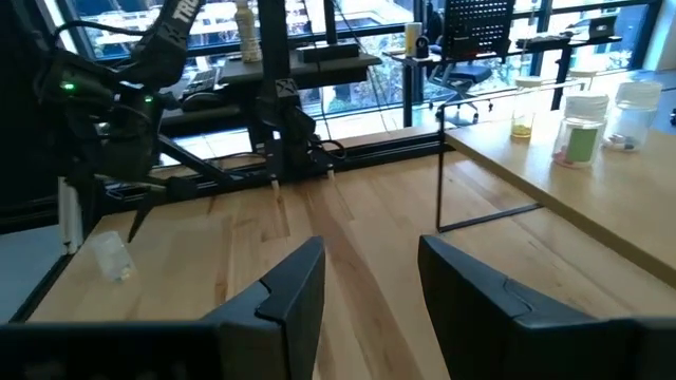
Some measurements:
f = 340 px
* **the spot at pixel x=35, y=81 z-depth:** 37.8 cm.
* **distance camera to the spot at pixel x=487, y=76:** 331.1 cm.
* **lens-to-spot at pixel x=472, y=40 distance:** 215.4 cm.
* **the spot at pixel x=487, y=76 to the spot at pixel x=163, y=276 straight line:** 351.2 cm.
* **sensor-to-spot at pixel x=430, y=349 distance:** 32.0 cm.
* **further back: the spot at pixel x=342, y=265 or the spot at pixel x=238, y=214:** The spot at pixel x=238, y=214.
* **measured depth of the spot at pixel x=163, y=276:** 44.1 cm.
